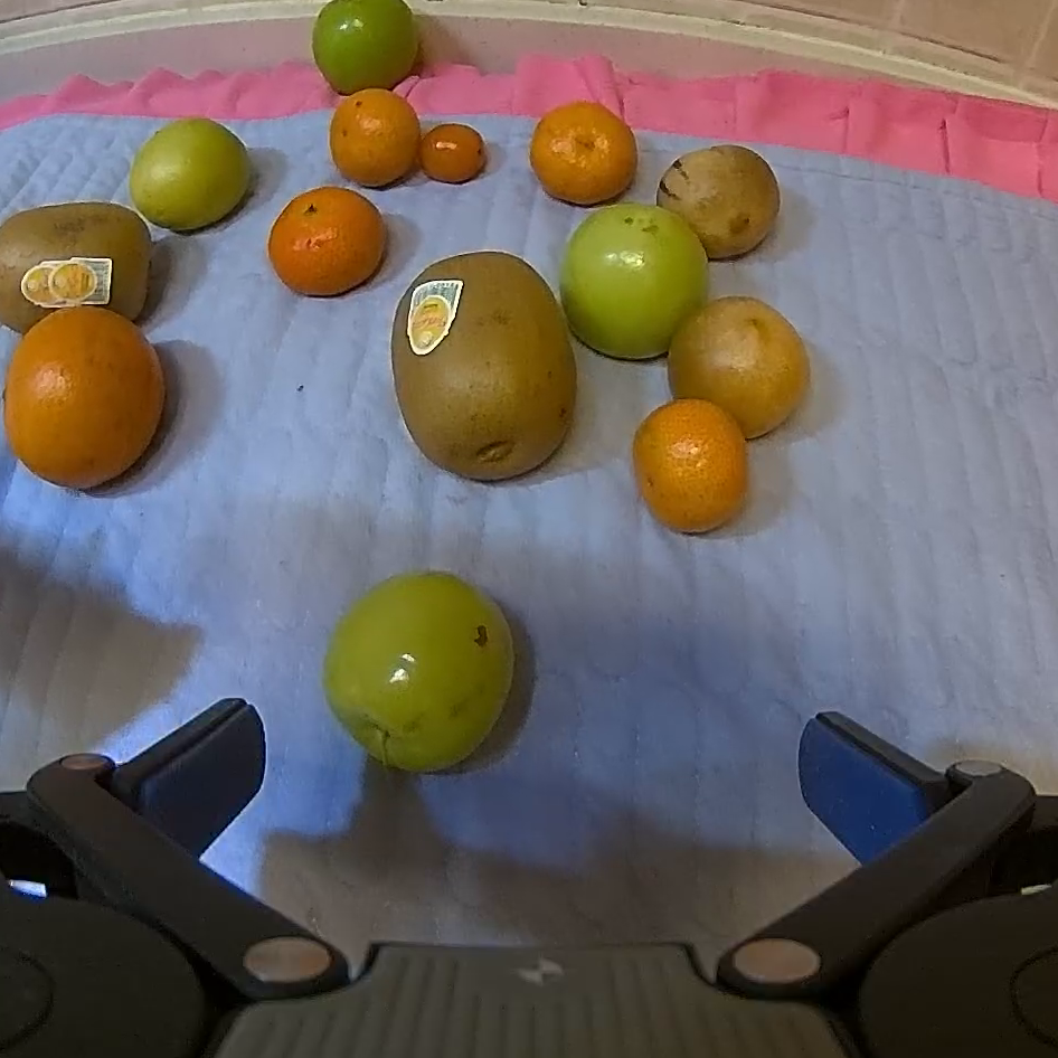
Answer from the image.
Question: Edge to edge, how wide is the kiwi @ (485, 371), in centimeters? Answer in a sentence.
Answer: From the image, the width of the kiwi @ (485, 371) is estimated at 5 centimeters.

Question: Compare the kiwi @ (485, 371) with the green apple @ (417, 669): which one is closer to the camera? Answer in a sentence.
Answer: Comparing the kiwi @ (485, 371) and the green apple @ (417, 669), the smaller distance from the camera belongs to the green apple.

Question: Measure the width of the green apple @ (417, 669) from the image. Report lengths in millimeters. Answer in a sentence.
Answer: Edge to edge, the green apple @ (417, 669) spans 44 millimeters.

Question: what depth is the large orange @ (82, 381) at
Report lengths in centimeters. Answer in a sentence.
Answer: The large orange @ (82, 381) is at a depth of 22 centimeters.

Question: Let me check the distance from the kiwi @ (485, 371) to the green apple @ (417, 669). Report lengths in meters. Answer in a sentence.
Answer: As the crow flies, the kiwi @ (485, 371) to the green apple @ (417, 669) is 0.08 meters.

